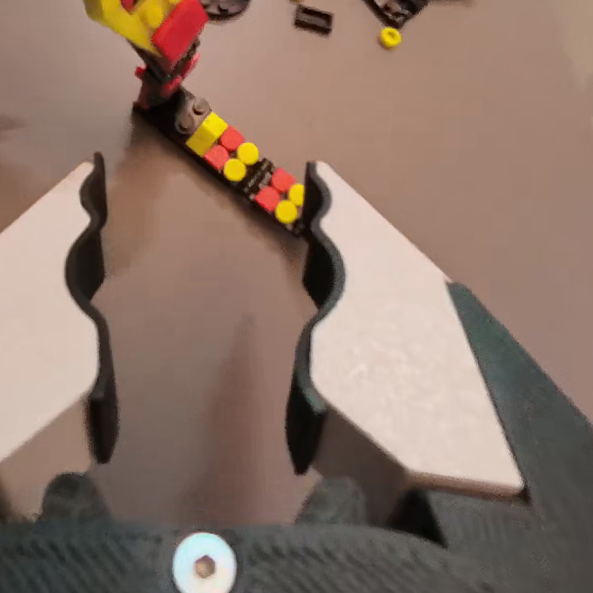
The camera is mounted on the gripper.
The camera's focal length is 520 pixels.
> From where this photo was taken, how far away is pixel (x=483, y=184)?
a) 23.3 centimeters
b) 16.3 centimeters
a
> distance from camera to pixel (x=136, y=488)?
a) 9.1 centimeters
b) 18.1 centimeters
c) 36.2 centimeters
b
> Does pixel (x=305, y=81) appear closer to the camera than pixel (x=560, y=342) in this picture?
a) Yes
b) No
a
